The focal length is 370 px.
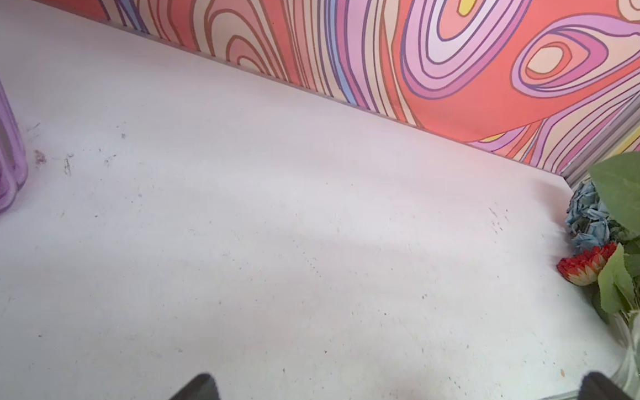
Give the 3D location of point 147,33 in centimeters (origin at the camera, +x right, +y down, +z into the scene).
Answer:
(-21.3, -20.0, 52.3)

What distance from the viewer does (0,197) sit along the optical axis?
284 mm

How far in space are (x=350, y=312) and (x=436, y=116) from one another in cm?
42.3

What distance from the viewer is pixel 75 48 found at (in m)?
0.432

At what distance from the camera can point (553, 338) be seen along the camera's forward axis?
40.4cm

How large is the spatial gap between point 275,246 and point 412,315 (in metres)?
0.146

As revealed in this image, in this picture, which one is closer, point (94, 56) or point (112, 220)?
point (112, 220)

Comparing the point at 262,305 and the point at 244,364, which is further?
the point at 262,305

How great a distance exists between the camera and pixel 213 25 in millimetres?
520

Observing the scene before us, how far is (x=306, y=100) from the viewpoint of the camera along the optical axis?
533mm

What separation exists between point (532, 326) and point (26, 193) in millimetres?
491

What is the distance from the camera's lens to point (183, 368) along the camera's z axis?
273mm

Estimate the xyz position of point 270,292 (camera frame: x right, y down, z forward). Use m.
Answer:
(-0.037, 0.072, 0.328)

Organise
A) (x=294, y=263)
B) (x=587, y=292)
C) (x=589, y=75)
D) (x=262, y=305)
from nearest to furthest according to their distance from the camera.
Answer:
(x=262, y=305) → (x=294, y=263) → (x=587, y=292) → (x=589, y=75)

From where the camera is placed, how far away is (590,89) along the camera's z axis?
620 millimetres

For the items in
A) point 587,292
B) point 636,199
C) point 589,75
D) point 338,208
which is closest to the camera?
point 636,199

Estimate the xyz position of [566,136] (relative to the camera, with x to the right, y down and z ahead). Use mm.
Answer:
(524, -126, 696)

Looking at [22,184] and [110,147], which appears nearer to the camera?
[22,184]

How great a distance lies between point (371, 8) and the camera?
0.511 m

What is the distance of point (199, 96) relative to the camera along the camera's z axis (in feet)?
1.488

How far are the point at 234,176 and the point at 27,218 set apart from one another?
0.151 m

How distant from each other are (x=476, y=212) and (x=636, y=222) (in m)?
0.400

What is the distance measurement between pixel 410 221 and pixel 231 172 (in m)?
0.211
